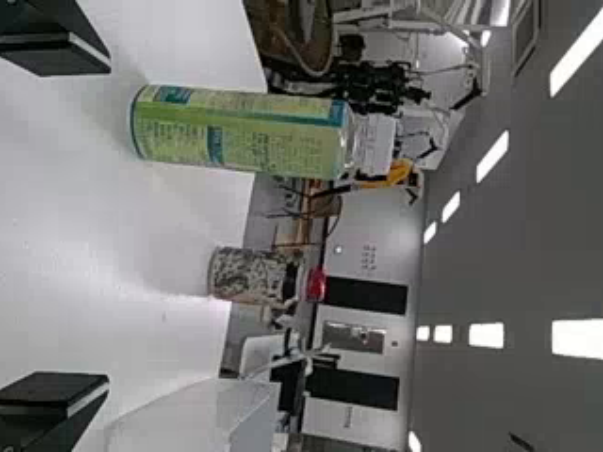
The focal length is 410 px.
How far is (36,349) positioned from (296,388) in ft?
4.58

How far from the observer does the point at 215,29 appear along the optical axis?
0.43 metres

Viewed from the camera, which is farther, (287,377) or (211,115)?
(287,377)

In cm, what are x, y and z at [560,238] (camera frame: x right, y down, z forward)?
(229.6, 10.9, 355.2)

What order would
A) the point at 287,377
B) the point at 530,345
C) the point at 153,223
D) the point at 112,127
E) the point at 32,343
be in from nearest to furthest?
the point at 32,343 < the point at 112,127 < the point at 153,223 < the point at 287,377 < the point at 530,345

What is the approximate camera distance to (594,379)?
2816 mm

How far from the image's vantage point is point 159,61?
12.87 inches

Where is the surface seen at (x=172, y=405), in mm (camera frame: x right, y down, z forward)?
(-117, 163, 370)

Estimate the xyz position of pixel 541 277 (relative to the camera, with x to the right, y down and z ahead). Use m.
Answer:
(2.296, 0.496, 3.838)

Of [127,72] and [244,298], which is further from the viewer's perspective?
[244,298]

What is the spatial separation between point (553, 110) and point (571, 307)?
6.584ft

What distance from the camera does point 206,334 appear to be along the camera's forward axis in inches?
19.82

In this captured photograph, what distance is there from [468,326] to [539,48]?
3.77 metres

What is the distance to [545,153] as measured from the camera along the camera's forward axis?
4.07 meters

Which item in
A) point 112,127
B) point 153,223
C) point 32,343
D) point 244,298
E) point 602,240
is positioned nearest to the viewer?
point 32,343

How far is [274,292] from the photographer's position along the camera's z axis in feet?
1.52

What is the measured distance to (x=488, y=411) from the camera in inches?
184.32

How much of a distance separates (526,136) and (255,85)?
191.77 inches

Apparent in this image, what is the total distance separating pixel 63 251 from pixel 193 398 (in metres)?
0.23

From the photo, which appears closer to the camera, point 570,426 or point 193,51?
point 193,51

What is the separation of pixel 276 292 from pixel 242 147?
23.1cm

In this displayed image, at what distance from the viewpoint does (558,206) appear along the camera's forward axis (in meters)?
3.67

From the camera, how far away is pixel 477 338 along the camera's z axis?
5.42 m
